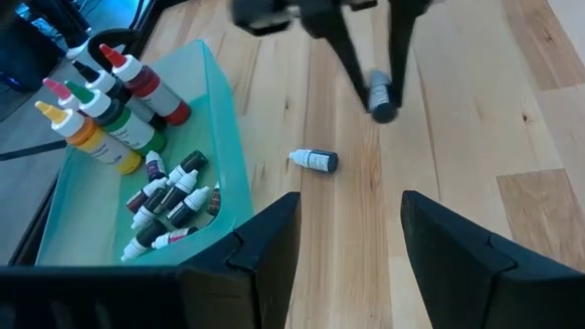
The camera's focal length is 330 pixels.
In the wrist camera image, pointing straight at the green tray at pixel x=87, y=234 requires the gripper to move down.
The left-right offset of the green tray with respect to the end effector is 26 cm left.
